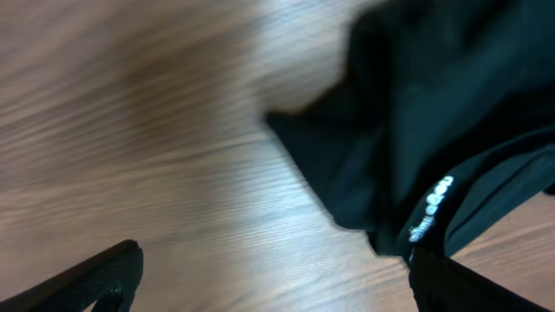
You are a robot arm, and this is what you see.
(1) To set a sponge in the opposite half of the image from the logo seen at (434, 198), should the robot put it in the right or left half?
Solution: left
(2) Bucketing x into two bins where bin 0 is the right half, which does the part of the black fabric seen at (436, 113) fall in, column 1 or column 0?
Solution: column 0
